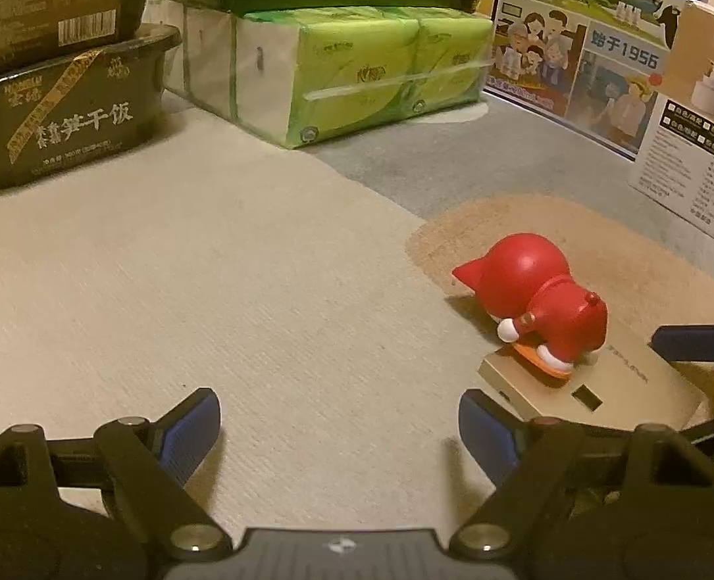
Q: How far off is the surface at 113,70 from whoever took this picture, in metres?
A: 0.277 m
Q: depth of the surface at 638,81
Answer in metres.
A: 0.401 m
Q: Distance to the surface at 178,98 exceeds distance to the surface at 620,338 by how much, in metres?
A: 0.195 m
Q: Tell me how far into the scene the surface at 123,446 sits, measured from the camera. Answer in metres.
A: 0.083 m
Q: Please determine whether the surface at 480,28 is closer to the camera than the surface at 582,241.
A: no
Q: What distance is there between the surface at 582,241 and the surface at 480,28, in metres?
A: 0.259 m
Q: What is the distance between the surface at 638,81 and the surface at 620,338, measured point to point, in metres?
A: 0.332 m
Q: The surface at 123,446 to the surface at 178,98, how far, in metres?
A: 0.411 m
